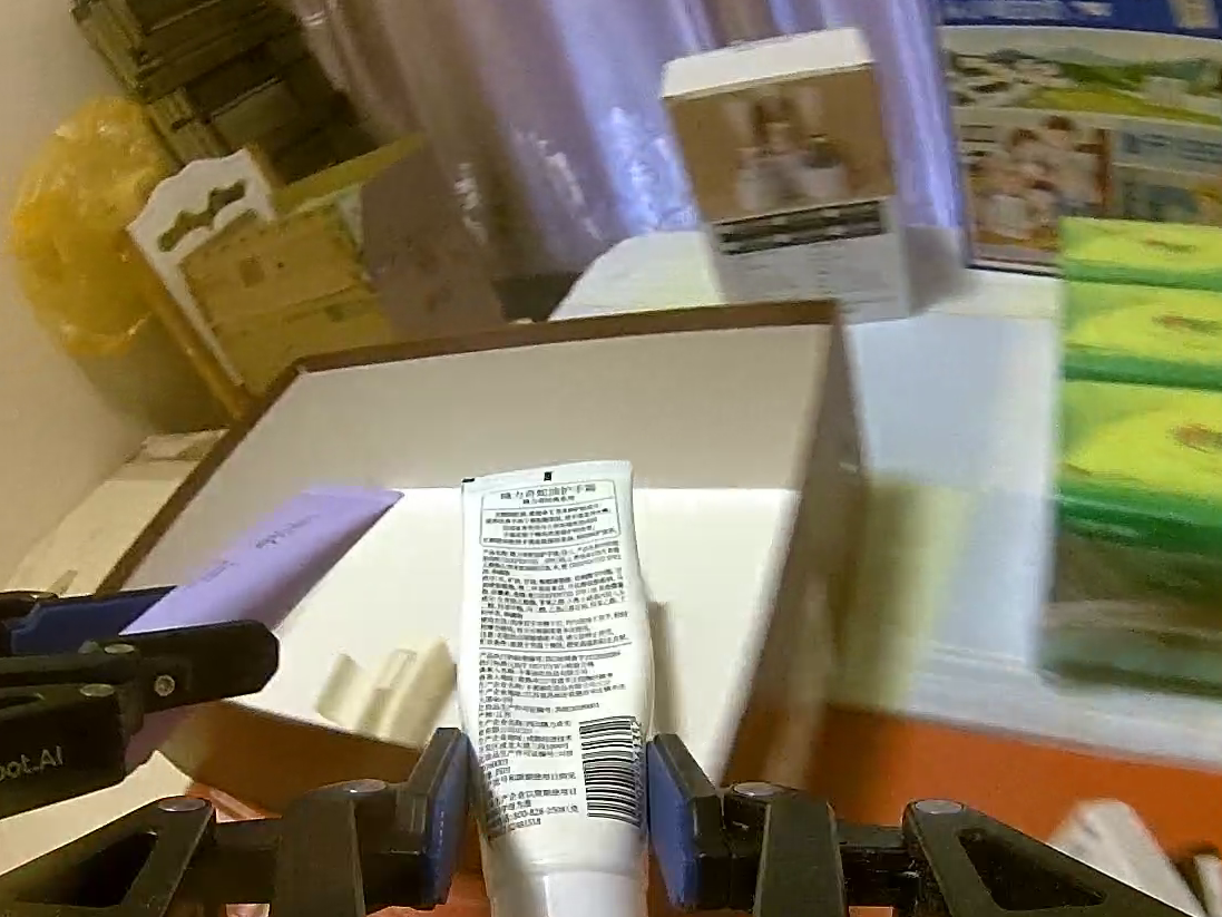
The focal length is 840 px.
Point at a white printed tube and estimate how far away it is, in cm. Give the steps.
Pixel: (556, 644)
Endpoints: (462, 722), (648, 722)
Apparent size = 648 - 462 = 186 px
Physical size ≈ 3.4 cm
Distance from the camera = focal length × physical size / apparent size = 840 × 3.4 / 186 = 15.4 cm
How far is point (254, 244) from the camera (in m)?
1.165
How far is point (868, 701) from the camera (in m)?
0.339
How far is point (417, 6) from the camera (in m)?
1.478
